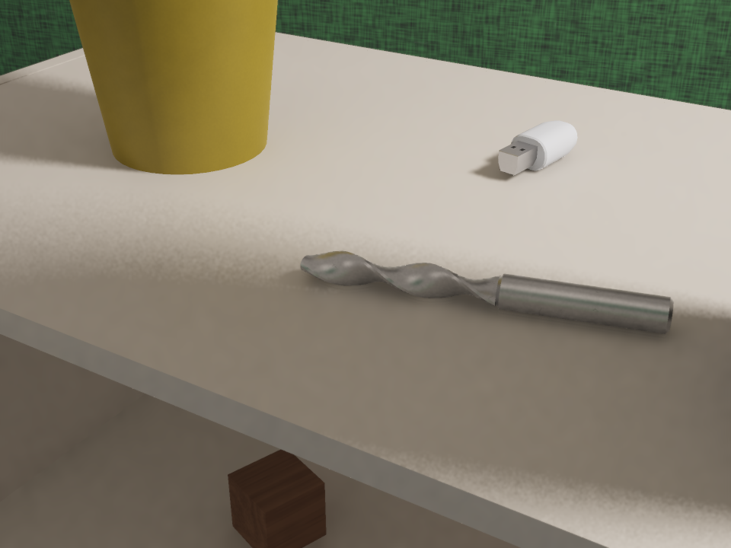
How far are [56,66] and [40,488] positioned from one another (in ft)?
0.690

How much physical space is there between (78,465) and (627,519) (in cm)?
37.9

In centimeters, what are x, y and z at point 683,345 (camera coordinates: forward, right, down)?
(23.9, 7.9, 1.8)

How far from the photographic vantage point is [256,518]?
43.7 cm

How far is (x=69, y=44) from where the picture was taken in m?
0.803

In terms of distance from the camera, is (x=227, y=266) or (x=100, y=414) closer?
(x=227, y=266)

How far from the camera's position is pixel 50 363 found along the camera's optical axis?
0.485 metres

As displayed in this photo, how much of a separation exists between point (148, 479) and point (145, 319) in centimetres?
26.6

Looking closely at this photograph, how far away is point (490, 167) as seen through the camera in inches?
13.26

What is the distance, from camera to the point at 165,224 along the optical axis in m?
0.298

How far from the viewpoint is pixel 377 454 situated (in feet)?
0.667

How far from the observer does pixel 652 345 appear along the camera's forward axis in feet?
0.785

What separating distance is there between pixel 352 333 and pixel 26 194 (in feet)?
0.451

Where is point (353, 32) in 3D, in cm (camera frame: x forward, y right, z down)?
(72.3, -0.9, -18.1)

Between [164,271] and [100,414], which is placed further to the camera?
[100,414]

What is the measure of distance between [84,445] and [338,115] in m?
0.249

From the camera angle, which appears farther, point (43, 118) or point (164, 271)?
point (43, 118)

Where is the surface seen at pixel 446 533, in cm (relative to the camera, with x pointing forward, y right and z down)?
(46.0, 3.9, 12.4)

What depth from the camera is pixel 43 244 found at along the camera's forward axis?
0.287 meters

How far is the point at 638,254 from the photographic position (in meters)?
0.280

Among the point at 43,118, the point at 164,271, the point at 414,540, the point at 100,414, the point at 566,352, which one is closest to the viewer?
the point at 566,352

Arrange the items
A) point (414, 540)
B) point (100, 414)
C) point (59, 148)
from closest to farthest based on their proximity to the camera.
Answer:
point (59, 148) < point (414, 540) < point (100, 414)

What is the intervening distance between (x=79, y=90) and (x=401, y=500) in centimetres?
24.6
